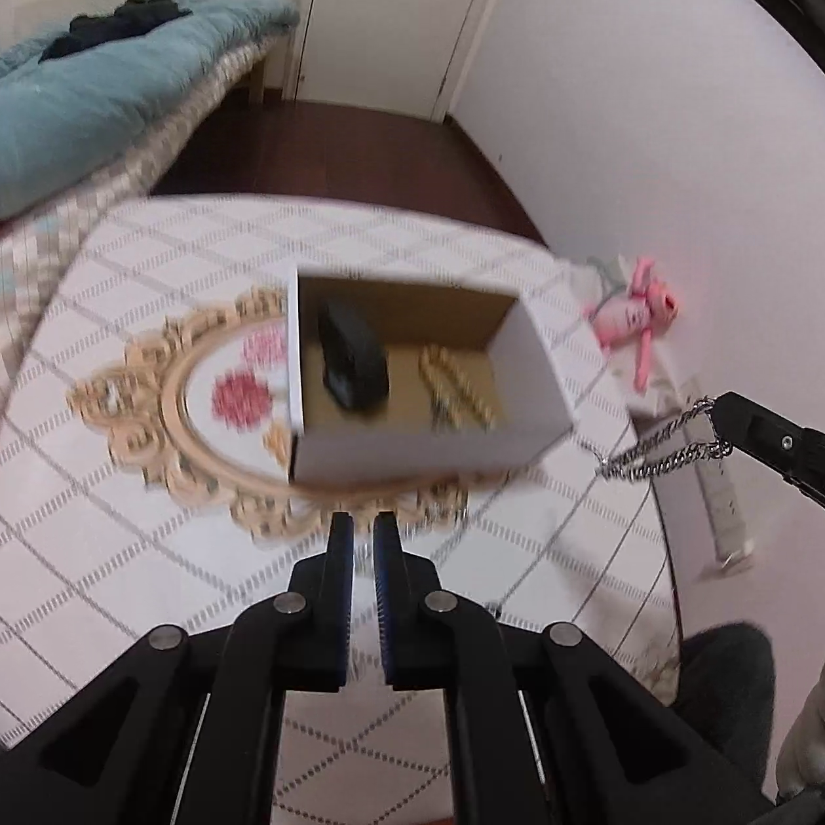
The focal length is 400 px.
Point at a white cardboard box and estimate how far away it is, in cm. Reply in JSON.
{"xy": [489, 329], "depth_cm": 31.0}
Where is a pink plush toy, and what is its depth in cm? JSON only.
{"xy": [645, 314], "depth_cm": 70.2}
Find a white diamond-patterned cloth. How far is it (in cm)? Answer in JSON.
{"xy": [85, 557], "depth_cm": 19.1}
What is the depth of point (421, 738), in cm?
18.0
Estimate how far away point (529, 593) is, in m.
0.239
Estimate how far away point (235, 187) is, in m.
1.111
